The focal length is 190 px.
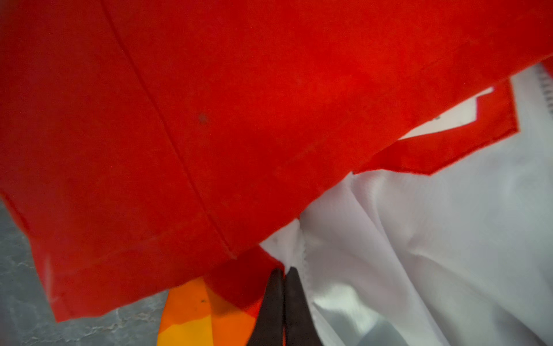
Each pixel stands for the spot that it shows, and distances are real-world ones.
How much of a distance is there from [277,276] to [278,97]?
7.3 cm

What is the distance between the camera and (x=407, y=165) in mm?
99

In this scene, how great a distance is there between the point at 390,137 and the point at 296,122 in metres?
0.043

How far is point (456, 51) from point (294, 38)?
0.071 m

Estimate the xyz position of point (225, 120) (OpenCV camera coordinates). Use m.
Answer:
(-0.024, -0.021, 0.086)

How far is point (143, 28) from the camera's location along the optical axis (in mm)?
83

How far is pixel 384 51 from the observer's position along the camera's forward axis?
0.084m

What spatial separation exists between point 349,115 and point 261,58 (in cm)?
4.5

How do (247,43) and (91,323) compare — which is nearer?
(247,43)

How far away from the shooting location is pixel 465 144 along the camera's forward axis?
0.302ft

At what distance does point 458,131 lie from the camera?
0.093m

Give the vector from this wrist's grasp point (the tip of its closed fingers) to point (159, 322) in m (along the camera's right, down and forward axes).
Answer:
(-0.078, 0.042, 0.034)

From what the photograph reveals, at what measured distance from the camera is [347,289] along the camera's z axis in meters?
0.109

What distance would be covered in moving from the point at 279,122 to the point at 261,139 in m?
0.011

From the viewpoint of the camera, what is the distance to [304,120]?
0.087 m

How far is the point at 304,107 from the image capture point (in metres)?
0.086

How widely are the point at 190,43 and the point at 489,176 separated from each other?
15.6 centimetres

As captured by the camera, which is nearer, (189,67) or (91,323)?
(189,67)

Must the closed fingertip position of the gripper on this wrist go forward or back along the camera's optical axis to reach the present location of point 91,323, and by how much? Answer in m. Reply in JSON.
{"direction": "forward", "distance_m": 0.034}

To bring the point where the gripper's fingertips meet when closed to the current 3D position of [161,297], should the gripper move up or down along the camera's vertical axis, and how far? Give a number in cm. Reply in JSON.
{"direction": "down", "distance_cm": 2.5}

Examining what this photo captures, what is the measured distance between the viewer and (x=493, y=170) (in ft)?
0.325

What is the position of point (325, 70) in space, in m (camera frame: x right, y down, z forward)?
(0.020, -0.041, 0.085)

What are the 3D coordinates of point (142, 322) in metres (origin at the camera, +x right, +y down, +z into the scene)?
(-0.091, 0.094, 0.128)

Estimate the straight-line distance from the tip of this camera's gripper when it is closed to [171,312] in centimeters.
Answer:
7.6
